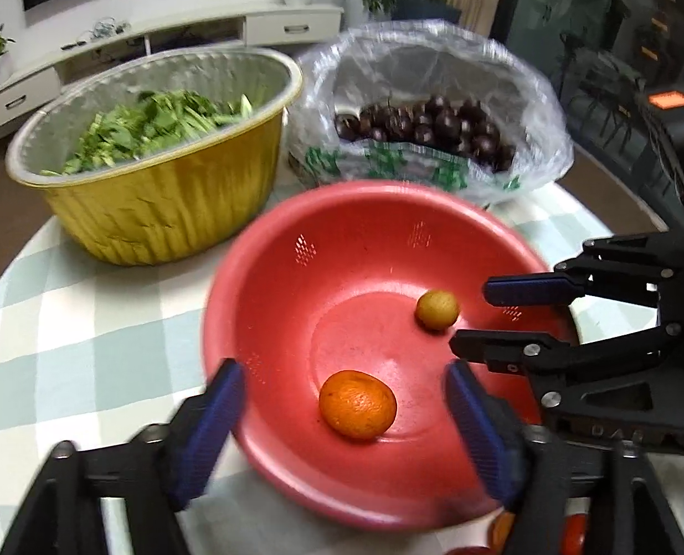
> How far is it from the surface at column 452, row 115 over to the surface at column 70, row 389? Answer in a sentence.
The distance separating the surface at column 452, row 115 and the surface at column 70, row 389 is roughly 39.9 centimeters.
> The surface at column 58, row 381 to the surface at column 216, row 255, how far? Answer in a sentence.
Measured in 3D, the distance from the surface at column 58, row 381 to the surface at column 216, row 255 is 15.0 centimeters.
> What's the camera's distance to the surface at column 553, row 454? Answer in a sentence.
Looking through the camera, the surface at column 553, row 454 is about 6.3 centimeters away.
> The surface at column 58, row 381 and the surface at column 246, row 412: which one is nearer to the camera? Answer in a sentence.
Between the surface at column 58, row 381 and the surface at column 246, row 412, the one more in the foreground is the surface at column 246, row 412.
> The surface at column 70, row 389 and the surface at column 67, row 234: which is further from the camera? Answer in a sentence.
From the camera's viewpoint, the farther of the surface at column 70, row 389 and the surface at column 67, row 234 is the surface at column 67, row 234.
